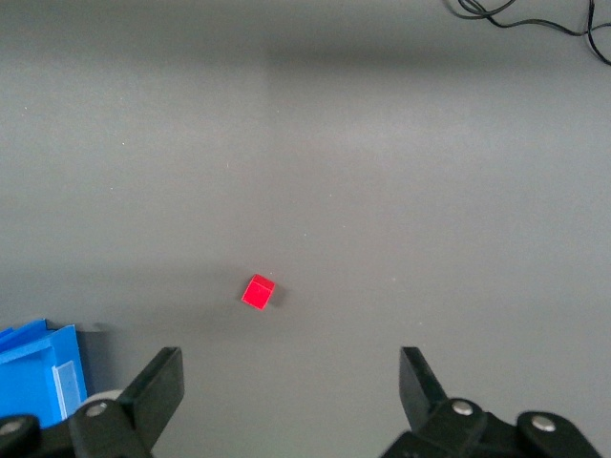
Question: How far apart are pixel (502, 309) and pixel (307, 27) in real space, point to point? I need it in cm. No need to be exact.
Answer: 53

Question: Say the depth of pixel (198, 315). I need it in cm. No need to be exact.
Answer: 59

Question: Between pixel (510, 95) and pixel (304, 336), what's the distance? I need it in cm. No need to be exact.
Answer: 48

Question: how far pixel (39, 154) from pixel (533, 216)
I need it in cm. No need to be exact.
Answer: 76

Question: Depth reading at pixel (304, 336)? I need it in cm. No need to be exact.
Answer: 60

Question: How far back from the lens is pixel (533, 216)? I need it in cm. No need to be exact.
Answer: 57

